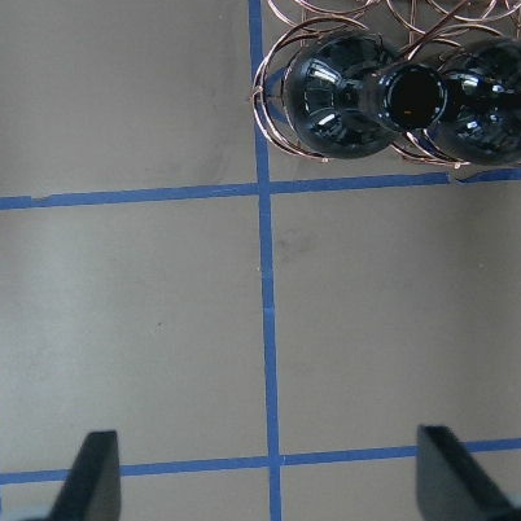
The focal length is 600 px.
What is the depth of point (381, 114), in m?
0.242
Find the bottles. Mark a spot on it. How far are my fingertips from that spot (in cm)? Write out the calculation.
Where the fingertips would meet: at (265, 450), depth ≈ 16.0 cm
Bottles: at (341, 100), depth ≈ 31.3 cm
Forward = object depth - fingertip depth = 31.3 - 16.0 = 15.3 cm
Right of the fingertips ≈ 5.0 cm
Down from the fingertips ≈ -12.6 cm
Straight-line distance = sqrt(forward^2 + right^2 + down^2) = sqrt(15.3^2 + 5.0^2 + (-12.6)^2) = 20.4 cm
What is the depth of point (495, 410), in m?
0.522
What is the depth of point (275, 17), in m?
0.473
